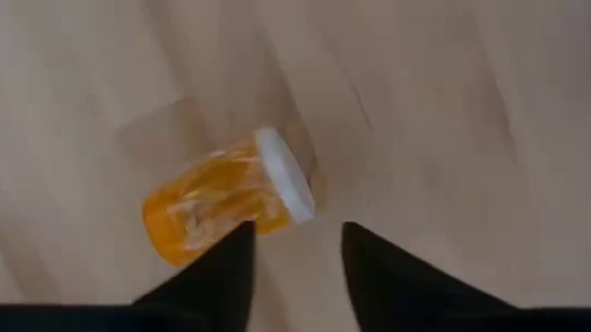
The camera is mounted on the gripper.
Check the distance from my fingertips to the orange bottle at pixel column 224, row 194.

5.6 cm.

